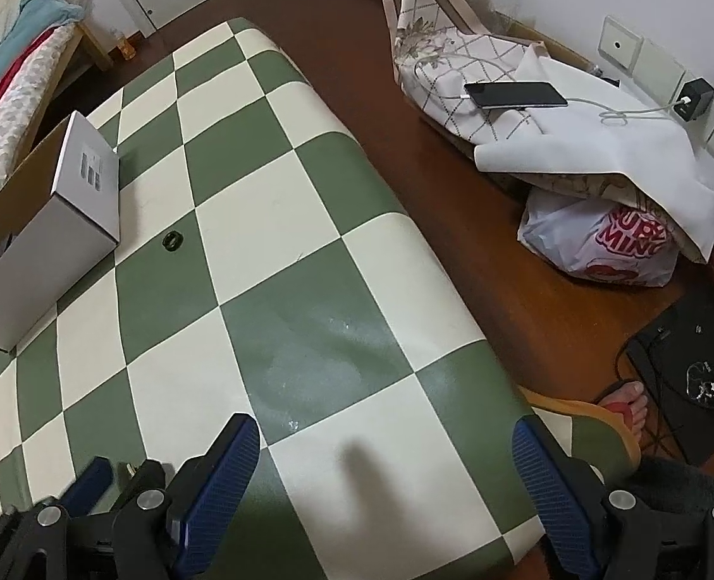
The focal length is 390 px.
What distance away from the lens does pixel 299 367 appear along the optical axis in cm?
17.6

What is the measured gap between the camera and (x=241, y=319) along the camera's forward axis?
0.637 feet

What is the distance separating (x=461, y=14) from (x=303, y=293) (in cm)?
70.6

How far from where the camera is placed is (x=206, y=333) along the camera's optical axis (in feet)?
0.643

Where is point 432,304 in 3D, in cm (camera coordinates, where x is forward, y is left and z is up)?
(17.4, -3.4, -0.6)

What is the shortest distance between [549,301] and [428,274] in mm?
496

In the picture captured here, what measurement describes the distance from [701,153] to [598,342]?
1.213ft

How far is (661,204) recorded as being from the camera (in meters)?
0.353

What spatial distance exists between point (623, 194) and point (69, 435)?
2.010 feet

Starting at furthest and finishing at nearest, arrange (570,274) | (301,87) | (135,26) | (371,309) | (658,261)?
1. (135,26)
2. (570,274)
3. (658,261)
4. (301,87)
5. (371,309)

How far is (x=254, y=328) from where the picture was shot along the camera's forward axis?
0.190m

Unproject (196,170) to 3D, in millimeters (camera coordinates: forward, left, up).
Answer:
(254, 115, 86)

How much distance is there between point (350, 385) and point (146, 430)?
0.395 feet

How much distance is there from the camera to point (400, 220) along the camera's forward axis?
7.81 inches

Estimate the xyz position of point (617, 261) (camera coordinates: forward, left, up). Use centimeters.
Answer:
(46.4, -36.6, 4.7)

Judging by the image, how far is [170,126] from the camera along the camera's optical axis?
0.961ft

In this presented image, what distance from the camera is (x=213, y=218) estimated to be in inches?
8.99

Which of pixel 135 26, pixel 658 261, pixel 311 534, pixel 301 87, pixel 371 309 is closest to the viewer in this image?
pixel 311 534

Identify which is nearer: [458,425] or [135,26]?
[458,425]

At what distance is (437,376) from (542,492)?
8.6cm

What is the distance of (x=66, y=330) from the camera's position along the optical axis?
232mm

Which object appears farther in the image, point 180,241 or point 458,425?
point 180,241

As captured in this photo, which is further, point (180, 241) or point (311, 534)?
point (180, 241)
